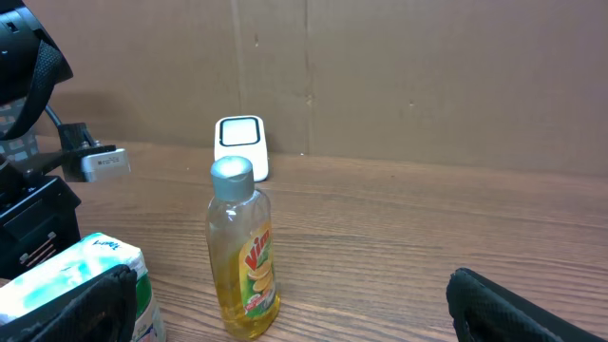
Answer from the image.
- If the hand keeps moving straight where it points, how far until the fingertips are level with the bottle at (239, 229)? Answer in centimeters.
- 12.2cm
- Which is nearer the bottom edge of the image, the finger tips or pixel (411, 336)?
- pixel (411, 336)
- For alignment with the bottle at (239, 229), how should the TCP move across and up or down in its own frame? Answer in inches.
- 1.9in left, then 2.6in down
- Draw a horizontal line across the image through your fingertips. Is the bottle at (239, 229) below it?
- no
